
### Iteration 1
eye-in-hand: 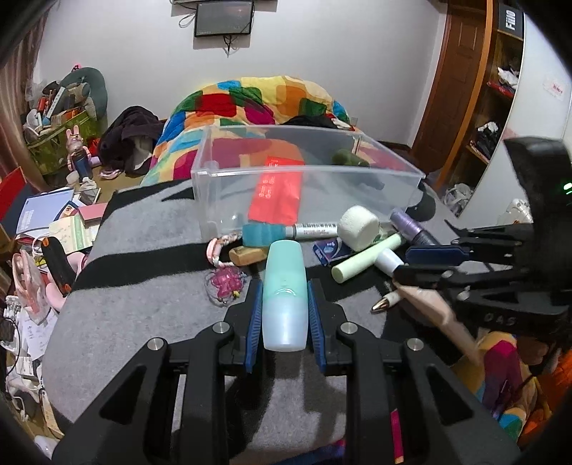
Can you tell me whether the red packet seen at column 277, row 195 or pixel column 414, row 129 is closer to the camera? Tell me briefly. The red packet seen at column 277, row 195 is closer to the camera.
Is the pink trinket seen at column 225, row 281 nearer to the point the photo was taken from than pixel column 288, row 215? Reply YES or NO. YES

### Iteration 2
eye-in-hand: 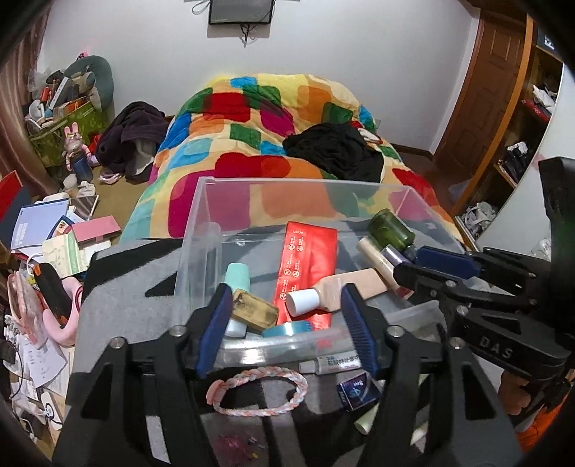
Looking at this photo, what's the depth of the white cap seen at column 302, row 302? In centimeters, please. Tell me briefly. About 17.2 cm.

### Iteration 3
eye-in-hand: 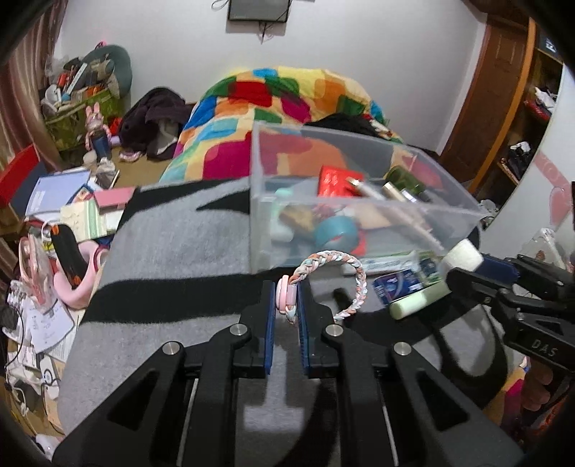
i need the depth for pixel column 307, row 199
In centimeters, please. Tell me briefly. It's about 13.6 cm away.
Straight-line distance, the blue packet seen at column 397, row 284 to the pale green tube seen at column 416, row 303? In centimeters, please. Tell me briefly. Around 2.8 cm.
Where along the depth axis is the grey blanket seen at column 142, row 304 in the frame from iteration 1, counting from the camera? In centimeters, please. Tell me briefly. About 14.1 cm from the camera.

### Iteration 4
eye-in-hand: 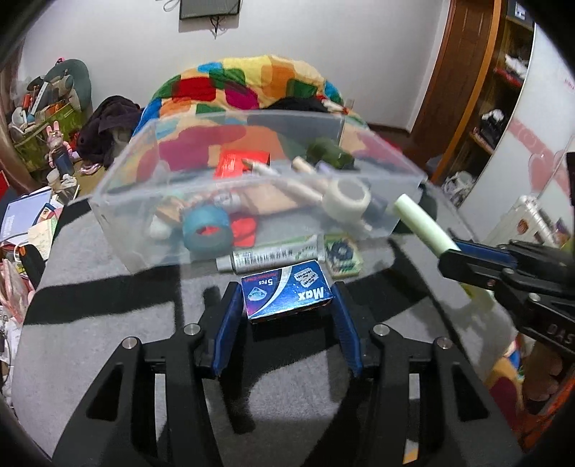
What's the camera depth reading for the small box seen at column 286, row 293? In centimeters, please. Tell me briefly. Maybe 11.7 cm.
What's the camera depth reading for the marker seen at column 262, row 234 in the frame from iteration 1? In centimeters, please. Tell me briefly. Looks like 18.0 cm.
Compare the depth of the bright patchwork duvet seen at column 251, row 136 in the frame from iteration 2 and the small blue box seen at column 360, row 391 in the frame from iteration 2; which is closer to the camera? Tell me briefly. The small blue box is closer.
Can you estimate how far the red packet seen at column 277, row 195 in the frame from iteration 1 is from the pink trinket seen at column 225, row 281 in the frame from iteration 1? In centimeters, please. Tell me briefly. Estimated: 8.8 cm.
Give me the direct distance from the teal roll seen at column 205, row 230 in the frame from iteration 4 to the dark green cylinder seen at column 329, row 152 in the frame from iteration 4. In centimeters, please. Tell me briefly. ~17.8 cm
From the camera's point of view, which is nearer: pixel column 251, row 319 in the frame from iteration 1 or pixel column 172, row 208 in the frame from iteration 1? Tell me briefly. Pixel column 251, row 319 in the frame from iteration 1, I think.
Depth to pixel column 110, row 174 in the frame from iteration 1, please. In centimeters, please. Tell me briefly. Looks like 69.6 cm.
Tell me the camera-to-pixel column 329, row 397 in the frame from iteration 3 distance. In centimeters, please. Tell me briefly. I'd estimate 11.0 cm.
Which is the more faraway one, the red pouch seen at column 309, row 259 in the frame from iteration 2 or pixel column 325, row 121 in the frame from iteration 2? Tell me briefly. Pixel column 325, row 121 in the frame from iteration 2 is further away.
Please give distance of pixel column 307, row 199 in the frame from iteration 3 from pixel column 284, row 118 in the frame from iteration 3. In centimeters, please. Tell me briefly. Straight line: 66.4 cm.
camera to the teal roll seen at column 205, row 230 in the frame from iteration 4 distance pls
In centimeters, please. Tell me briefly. I'd estimate 14.3 cm.
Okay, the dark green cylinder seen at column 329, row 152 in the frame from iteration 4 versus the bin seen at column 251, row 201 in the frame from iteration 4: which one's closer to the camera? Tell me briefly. The bin is closer.
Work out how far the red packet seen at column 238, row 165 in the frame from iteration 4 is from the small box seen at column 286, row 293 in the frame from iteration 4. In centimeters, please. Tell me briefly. About 16.0 cm.
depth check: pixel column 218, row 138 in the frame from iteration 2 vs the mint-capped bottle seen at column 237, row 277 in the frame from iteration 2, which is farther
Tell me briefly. Pixel column 218, row 138 in the frame from iteration 2, I'd say.
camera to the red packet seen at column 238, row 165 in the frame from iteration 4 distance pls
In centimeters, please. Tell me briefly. Maybe 22.7 cm.
